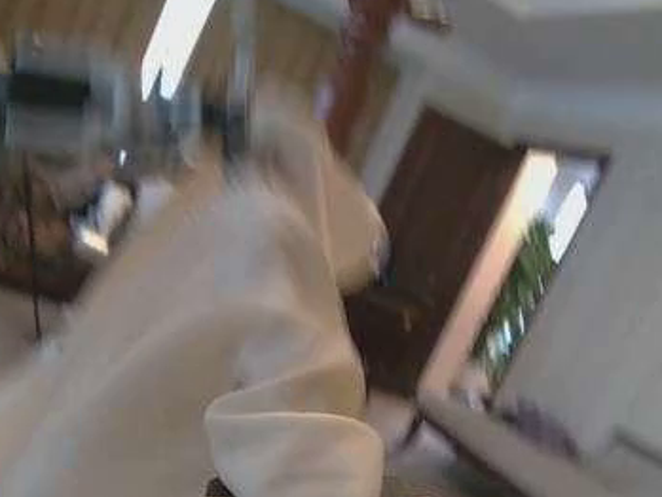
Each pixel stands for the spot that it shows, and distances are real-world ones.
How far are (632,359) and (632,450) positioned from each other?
0.51 m

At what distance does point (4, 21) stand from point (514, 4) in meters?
2.93

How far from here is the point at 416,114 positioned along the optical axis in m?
5.09

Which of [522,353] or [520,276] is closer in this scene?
[522,353]

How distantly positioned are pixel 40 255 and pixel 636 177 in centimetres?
336.1

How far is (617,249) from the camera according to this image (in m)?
4.41

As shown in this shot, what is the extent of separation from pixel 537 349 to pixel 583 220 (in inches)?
32.91

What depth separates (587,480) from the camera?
3577 millimetres

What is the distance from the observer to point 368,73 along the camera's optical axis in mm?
1039

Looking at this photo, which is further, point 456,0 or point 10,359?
point 456,0

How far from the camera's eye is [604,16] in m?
3.81

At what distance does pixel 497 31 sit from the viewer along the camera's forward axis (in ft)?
15.19

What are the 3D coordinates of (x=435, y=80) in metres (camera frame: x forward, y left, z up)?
(5.185, -0.687, 1.114)

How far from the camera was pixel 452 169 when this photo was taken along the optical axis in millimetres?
5268

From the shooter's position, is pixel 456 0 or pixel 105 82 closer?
pixel 105 82

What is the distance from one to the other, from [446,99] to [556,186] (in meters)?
0.99

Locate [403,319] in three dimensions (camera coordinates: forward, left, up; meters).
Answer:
(3.968, -0.376, -0.381)

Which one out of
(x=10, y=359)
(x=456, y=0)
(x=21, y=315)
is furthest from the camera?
(x=456, y=0)

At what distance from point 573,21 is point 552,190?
164.2cm

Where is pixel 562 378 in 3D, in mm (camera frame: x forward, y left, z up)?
(4361, -1331, -757)

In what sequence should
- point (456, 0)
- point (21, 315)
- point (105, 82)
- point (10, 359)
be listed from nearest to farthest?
point (105, 82)
point (10, 359)
point (21, 315)
point (456, 0)

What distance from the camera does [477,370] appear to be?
599.7 centimetres

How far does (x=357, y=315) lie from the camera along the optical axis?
3.90 metres
